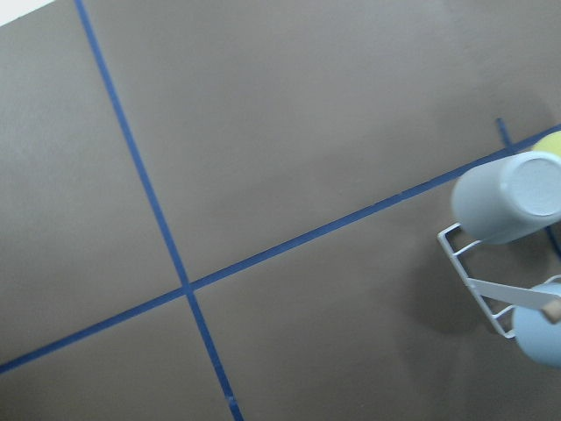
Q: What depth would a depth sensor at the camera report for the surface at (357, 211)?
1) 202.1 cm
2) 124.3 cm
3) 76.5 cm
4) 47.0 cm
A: 4
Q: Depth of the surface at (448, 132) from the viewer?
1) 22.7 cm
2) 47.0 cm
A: 2
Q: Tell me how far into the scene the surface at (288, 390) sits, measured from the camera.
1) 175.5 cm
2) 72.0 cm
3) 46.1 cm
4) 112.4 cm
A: 3
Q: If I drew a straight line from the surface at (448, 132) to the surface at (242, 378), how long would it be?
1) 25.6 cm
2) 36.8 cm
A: 2
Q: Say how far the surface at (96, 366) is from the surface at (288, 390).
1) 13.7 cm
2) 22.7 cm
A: 2
